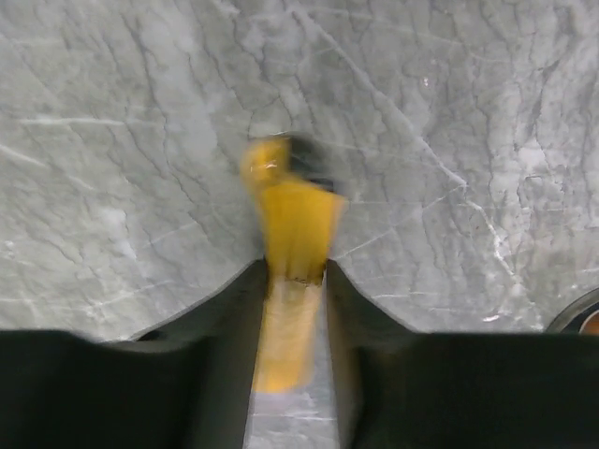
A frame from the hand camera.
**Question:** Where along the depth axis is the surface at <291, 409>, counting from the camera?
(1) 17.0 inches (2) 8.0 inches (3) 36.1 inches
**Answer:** 2

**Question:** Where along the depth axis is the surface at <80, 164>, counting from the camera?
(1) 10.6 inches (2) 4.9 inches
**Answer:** 2

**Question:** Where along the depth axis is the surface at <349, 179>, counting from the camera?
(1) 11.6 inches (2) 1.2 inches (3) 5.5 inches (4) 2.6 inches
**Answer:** 3

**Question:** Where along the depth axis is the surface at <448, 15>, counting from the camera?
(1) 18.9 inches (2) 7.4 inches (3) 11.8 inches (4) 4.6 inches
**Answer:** 4

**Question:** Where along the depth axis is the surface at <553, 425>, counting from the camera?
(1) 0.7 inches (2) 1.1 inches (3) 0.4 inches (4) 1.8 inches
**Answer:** 2

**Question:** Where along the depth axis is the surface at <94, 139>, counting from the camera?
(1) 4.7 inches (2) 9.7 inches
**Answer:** 1

